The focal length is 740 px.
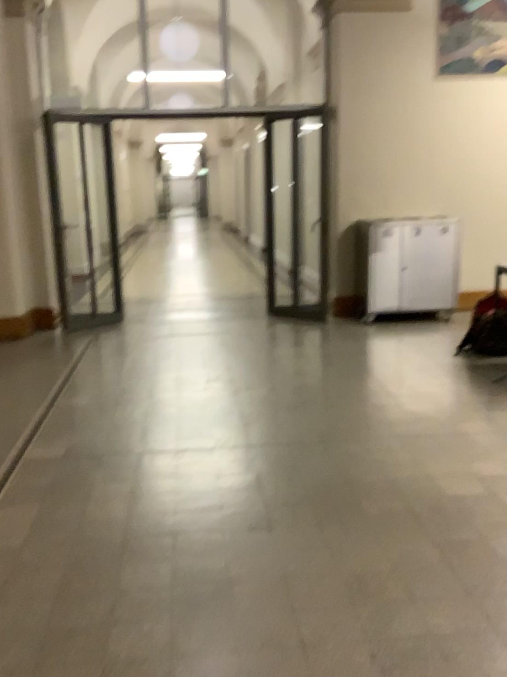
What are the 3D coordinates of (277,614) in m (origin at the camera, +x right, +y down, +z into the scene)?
(0.08, 0.90, 2.42)

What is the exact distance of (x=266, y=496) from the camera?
3346 millimetres

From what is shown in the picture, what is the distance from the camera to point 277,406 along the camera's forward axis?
15.3 feet

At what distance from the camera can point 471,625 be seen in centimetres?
234

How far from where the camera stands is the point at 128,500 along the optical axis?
132 inches

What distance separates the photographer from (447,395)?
4.79 metres

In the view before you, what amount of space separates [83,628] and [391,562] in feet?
3.69

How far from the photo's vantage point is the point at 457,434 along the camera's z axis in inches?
161

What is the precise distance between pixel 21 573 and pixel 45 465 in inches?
43.6

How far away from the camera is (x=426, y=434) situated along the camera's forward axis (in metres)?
4.10

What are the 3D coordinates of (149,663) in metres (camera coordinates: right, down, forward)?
(-0.31, 0.96, 2.17)

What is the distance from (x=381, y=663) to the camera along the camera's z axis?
2.15 m

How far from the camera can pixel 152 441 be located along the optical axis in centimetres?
411

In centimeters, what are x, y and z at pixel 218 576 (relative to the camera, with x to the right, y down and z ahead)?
(-13, 86, 267)
